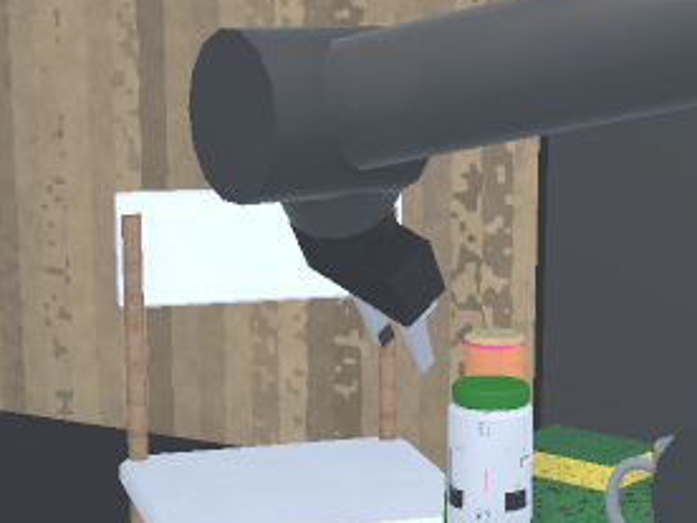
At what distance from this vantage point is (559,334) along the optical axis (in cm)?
268.5

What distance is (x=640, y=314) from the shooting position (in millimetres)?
2671

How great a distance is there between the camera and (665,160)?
263.0cm

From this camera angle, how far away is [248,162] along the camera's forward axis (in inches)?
40.91

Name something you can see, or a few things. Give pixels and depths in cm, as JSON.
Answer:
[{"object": "sponge", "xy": [584, 456], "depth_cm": 159.0}]

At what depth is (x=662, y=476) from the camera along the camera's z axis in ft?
3.206

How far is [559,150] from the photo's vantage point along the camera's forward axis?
8.656 ft

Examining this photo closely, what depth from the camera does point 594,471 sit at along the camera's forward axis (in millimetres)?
1584
